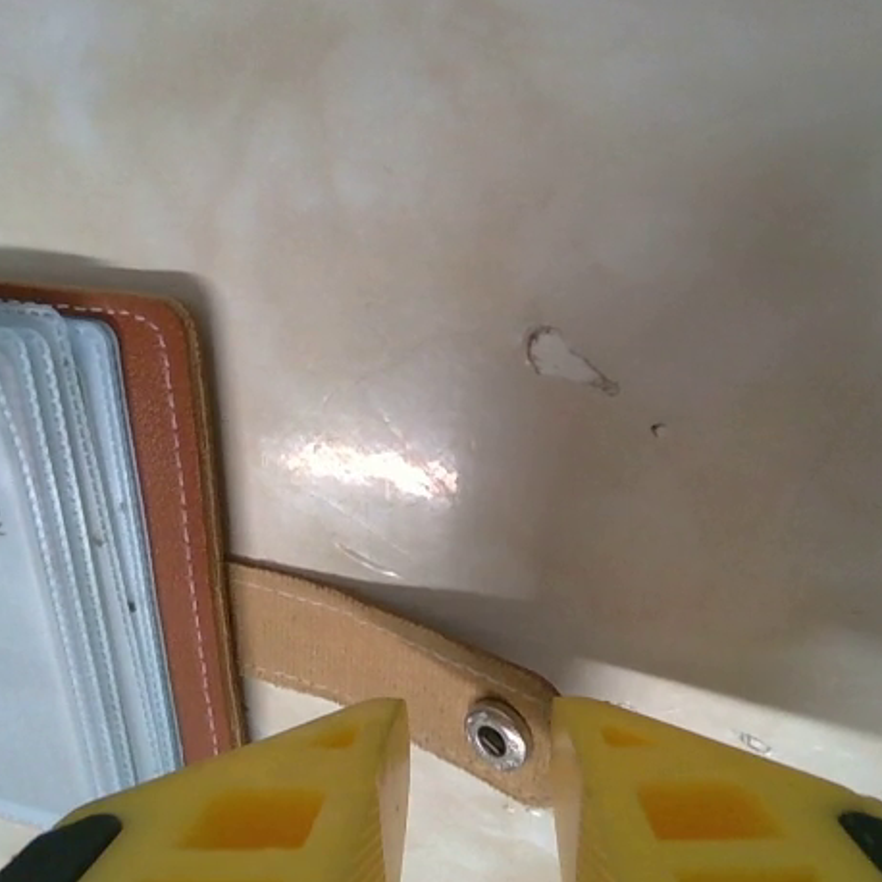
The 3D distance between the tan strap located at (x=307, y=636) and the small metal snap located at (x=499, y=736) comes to 33 mm.
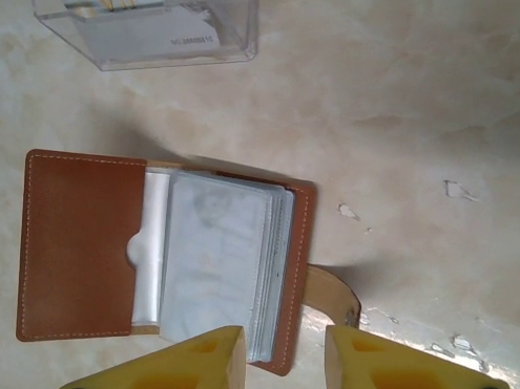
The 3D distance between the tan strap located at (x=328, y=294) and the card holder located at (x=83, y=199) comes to 138 mm.
